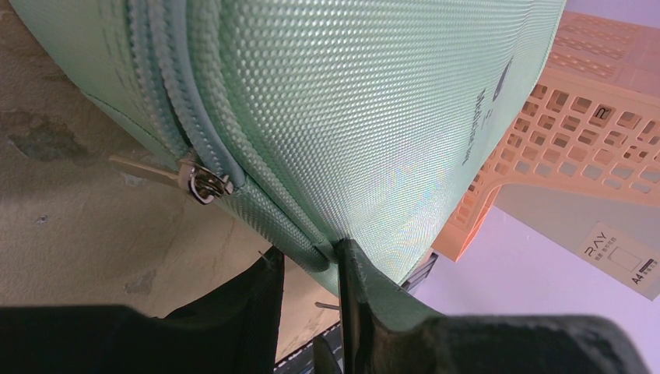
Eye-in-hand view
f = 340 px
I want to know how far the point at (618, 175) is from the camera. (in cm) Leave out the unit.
33.4
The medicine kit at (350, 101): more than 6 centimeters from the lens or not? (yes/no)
yes
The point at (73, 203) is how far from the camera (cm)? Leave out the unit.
13.4
